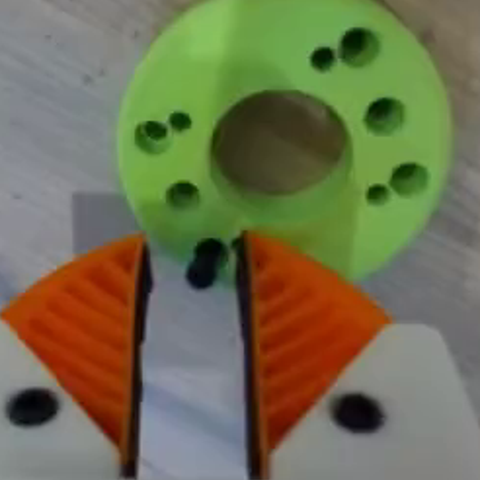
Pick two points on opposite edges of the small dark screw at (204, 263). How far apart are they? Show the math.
Actual size: about 1.5 cm
Edge pixels: (193, 287), (217, 240)
Size in pixels = sqrt((217 - 193)^2 + (287 - 240)^2) = 53 px
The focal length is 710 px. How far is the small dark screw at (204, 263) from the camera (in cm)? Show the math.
Distance from the camera = focal length * actual size / size in pixels = 710 * 1.5 / 53 = 20.1 cm
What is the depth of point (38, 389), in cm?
14.8
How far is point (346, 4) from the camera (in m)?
0.173
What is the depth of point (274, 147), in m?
0.208
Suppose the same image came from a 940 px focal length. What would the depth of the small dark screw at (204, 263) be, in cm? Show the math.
Distance from the camera = focal length * actual size / size in pixels = 940 * 1.5 / 53 = 26.6 cm
